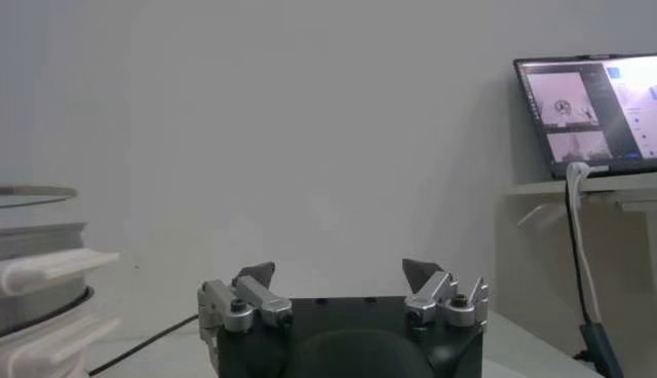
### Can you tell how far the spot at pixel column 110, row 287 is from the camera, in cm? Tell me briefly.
Maybe 61.7 cm.

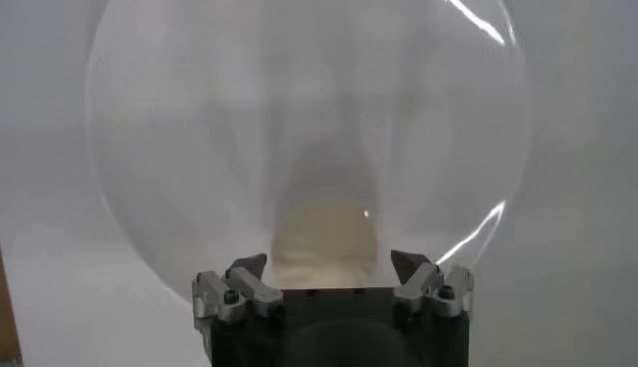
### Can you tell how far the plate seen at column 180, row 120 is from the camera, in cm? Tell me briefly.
Maybe 23.5 cm.

